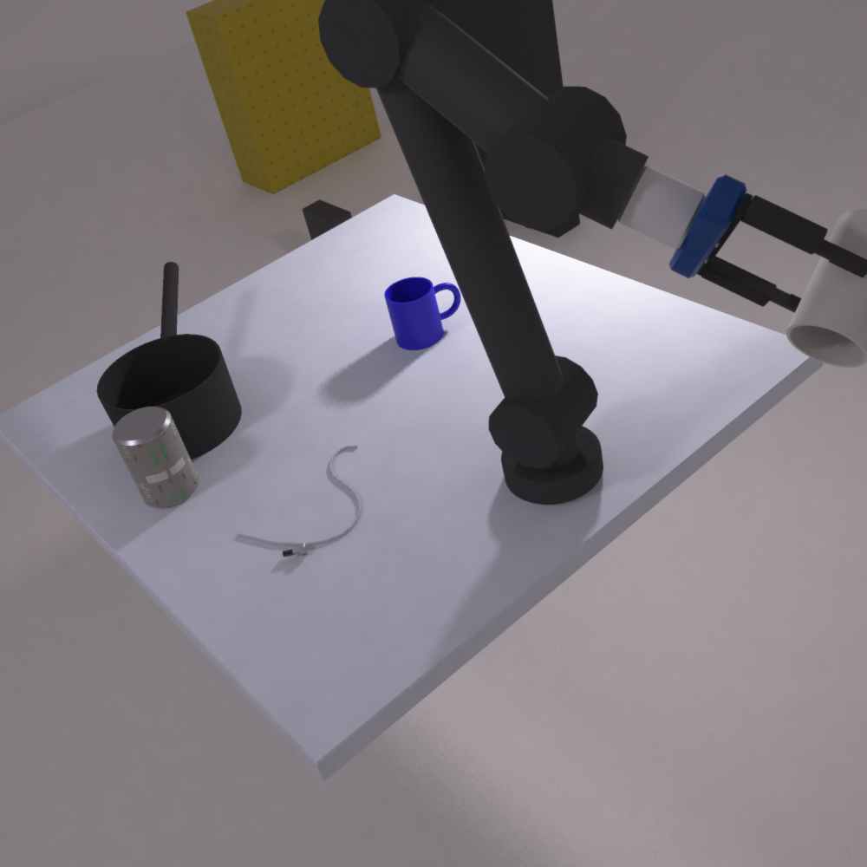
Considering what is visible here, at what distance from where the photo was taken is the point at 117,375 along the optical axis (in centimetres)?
142.8

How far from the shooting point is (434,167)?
983mm

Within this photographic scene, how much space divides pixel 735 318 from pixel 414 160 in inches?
22.83

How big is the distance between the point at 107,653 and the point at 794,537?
1508 mm

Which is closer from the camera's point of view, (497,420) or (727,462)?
(497,420)

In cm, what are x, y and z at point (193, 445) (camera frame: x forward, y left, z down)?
(136.4, 31.3, 1.5)

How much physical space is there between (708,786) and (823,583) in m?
0.519

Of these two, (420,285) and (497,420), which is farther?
(420,285)

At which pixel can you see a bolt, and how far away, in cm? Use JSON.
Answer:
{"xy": [296, 550], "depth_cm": 118.5}

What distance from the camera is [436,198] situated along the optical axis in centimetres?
100.2

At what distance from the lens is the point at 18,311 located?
3.714 m

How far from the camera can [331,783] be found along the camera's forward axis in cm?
194.0

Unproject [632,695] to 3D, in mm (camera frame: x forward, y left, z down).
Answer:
(1958, -373, 491)

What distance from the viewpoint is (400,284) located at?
1.478 m

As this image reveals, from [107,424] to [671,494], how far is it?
1.332m

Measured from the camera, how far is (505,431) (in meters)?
1.139

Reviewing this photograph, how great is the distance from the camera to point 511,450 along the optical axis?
115.4 centimetres

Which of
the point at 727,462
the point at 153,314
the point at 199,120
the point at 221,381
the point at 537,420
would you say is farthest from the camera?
the point at 199,120
